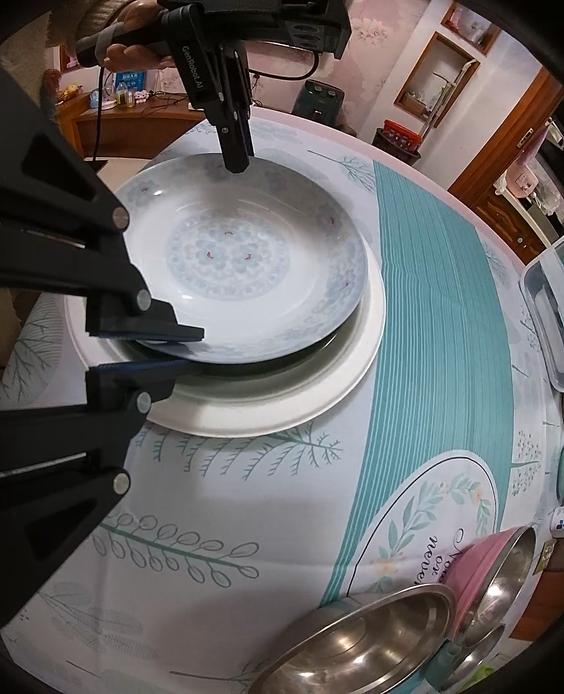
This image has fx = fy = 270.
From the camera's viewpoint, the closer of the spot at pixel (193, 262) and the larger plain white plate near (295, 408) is the larger plain white plate near (295, 408).
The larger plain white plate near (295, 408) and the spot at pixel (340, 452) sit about 4.7 cm from each other.
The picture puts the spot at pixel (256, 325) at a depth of 14.8 cm.
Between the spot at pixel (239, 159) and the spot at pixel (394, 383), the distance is 20.0 cm.
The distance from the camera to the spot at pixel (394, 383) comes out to 17.5 cm.
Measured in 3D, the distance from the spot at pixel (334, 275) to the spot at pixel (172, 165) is 15.3 cm.
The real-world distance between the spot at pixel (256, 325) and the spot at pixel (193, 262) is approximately 6.2 cm.
